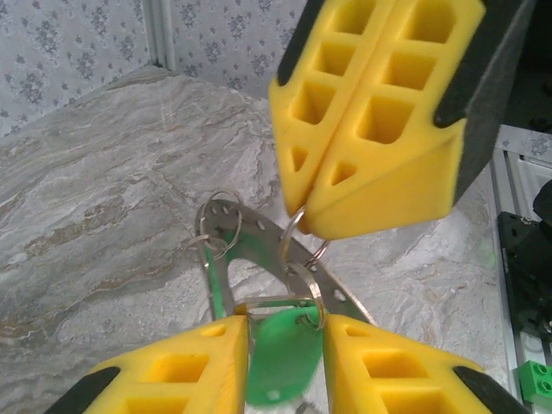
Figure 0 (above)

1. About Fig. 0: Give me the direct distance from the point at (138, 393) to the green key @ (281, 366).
5.6 centimeters.
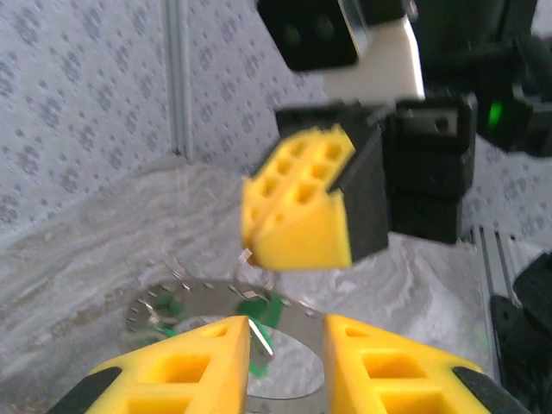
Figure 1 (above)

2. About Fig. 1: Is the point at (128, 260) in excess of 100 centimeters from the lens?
No.
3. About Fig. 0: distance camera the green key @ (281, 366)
10.6 centimeters.
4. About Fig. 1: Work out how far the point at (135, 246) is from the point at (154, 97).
40.6 centimeters.
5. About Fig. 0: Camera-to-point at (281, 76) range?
9.1 centimeters.
